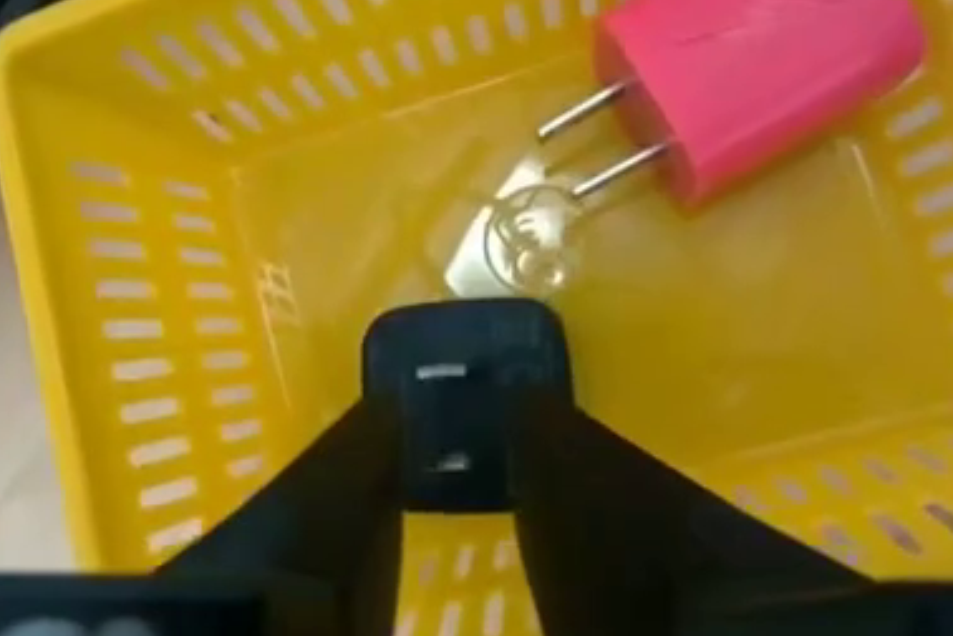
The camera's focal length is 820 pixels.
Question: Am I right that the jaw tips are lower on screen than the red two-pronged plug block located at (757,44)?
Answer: yes

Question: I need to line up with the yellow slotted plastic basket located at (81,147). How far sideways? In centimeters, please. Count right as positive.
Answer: -6.2

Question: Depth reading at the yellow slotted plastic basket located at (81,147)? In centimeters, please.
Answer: 13.7

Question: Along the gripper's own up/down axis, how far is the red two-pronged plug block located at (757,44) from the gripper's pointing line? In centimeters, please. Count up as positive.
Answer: +4.7

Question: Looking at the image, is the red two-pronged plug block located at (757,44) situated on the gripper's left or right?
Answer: right

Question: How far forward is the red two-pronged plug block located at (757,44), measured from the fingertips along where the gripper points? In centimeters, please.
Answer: 3.0

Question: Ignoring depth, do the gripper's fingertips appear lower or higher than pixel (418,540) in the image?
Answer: higher

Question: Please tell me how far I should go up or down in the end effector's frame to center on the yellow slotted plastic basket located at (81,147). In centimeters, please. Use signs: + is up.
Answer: +2.9

